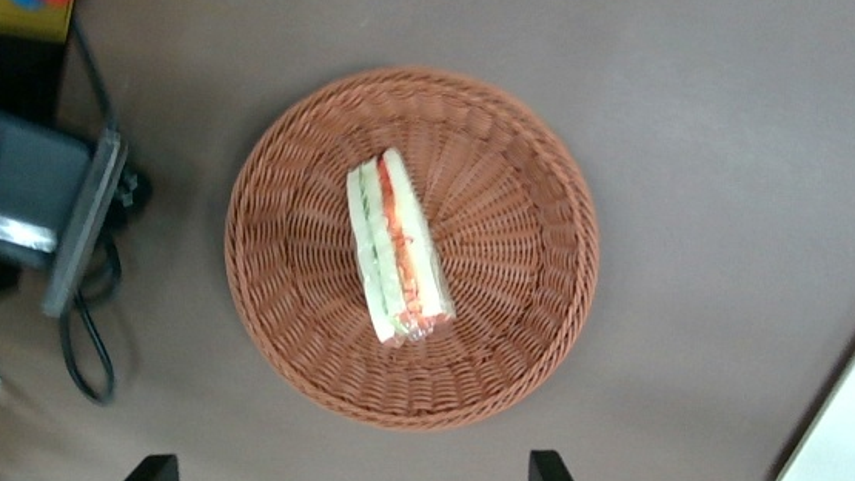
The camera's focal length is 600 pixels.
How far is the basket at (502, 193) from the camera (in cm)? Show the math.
True size ≈ 29.1 cm
Edges: (225, 248), (596, 248)
Apparent size = 596 - 225 = 371 px
Distance = focal length · true size / apparent size = 600 · 29.1 / 371 = 47.1 cm
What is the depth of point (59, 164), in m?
0.43
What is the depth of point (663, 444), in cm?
56.0
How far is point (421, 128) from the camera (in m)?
0.48
